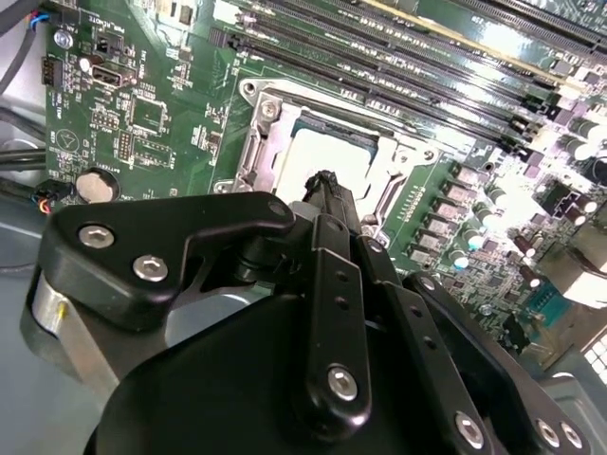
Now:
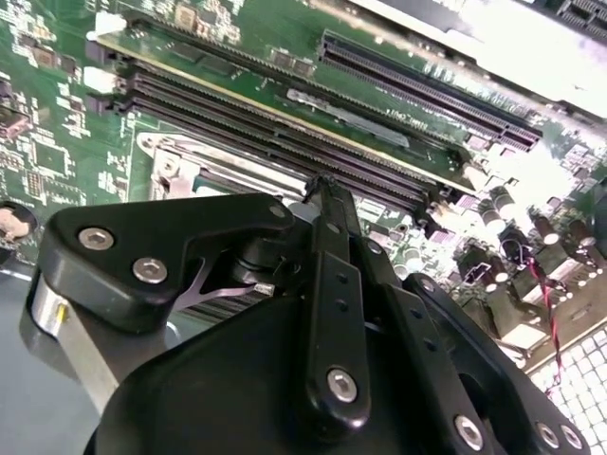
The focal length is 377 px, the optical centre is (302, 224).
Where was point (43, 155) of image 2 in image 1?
[140, 112]
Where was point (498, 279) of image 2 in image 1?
[587, 209]
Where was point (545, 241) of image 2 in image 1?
out of view
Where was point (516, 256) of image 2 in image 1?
[605, 180]
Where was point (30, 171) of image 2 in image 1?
[124, 131]
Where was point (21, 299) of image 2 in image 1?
hidden
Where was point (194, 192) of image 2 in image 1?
[292, 137]
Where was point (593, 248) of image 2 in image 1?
out of view
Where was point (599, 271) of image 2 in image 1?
out of view
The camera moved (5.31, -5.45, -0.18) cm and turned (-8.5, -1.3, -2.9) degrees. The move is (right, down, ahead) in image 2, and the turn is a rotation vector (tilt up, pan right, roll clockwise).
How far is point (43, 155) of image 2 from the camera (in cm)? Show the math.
In image 1: (140, 112)
Lens distortion: small
Without the rotation = (140, 112) rotated by (8.5, 1.3, 2.9) degrees = (148, 41)
Shift in y = 41 − 155 = -114 px
Pixels from centre = 41 − 224 = -183 px
Depth = (focal length × move down − pixels from centre × move ahead) / shift = (377 × (-5.45) − (-183) × (-0.18)) / (-114) = (-2054.65 − 32.94) / (-114) = -2087.59 / (-114) = 18.3 cm
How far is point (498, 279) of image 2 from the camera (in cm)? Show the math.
In image 1: (587, 209)
Lens distortion: small
Without the rotation = (587, 209) rotated by (8.5, 1.3, 2.9) degrees = (607, 167)
Shift in y = 167 − 279 = -112 px
Pixels from centre = 167 − 224 = -57 px
Depth = (focal length × move down − pixels from centre × move ahead) / shift = (377 × (-5.45) − (-57) × (-0.18)) / (-112) = (-2054.65 − 10.26) / (-112) = -2064.91 / (-112) = 18.4 cm
